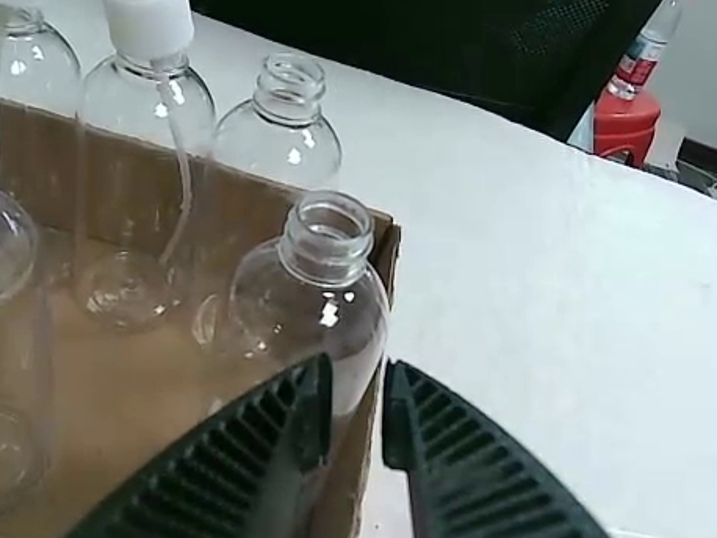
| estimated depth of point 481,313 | 12in |
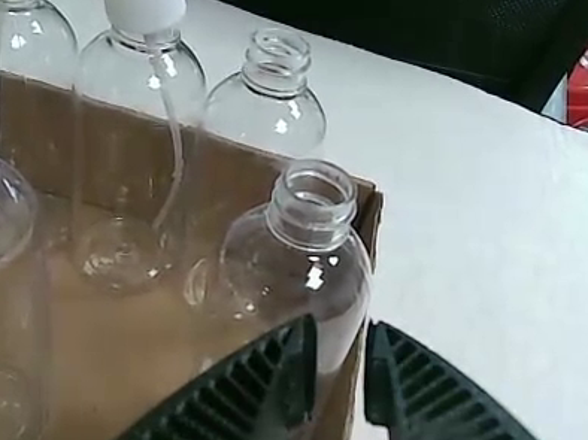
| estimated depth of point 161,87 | 8in |
